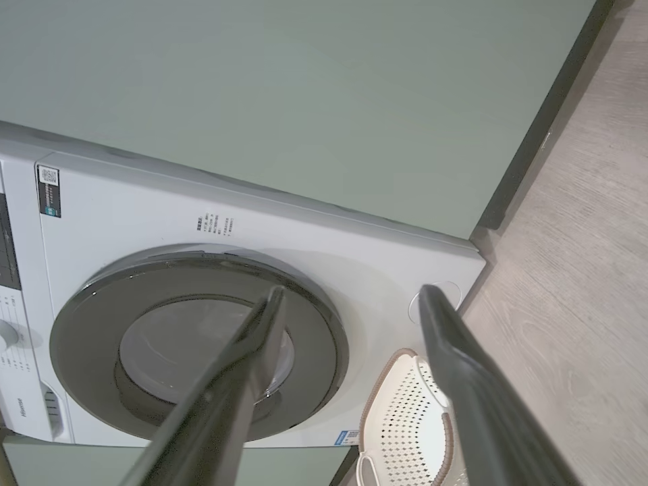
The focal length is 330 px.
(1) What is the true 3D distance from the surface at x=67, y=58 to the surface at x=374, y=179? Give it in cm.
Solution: 40.6 cm
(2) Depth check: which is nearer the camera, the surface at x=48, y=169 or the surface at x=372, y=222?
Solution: the surface at x=48, y=169
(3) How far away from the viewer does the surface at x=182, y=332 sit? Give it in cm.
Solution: 62.9 cm
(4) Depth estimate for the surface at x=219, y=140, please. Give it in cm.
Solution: 46.8 cm
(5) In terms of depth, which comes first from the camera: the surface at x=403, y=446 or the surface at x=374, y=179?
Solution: the surface at x=374, y=179
